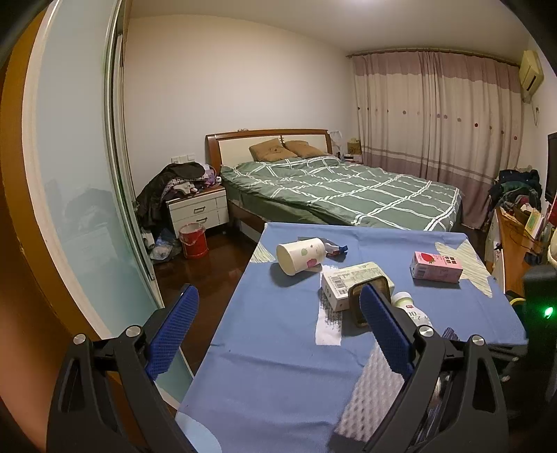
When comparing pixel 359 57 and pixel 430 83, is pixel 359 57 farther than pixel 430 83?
Yes

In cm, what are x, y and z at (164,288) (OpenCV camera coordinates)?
(-87.1, 45.0, 146.8)

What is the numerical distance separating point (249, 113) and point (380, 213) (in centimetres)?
198.2

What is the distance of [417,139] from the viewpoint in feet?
8.08

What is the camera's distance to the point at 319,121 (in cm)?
292.7

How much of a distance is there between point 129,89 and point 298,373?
2.50 meters

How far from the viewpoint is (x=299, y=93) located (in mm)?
2574

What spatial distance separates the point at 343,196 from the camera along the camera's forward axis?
1433 mm

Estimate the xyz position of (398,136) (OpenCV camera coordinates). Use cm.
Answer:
(188.1, -144.7, 270.0)

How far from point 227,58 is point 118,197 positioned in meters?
2.25

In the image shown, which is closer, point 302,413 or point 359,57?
point 302,413

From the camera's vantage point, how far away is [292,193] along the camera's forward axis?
1.49 m

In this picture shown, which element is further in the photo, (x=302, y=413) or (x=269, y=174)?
(x=269, y=174)

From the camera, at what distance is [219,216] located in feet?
6.83

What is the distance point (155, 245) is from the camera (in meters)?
1.76

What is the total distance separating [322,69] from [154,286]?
3.57 m

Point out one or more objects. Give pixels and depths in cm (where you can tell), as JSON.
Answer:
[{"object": "tipped white paper cup", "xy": [301, 255], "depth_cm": 40.8}, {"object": "dark plastic tray", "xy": [355, 308]}, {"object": "pale box", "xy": [348, 282]}, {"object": "blue-clothed table", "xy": [279, 342], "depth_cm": 28.3}, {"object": "green-and-white bottle", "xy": [409, 307]}, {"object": "sliding glass door", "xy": [70, 174]}]

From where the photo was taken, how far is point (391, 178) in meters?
1.96
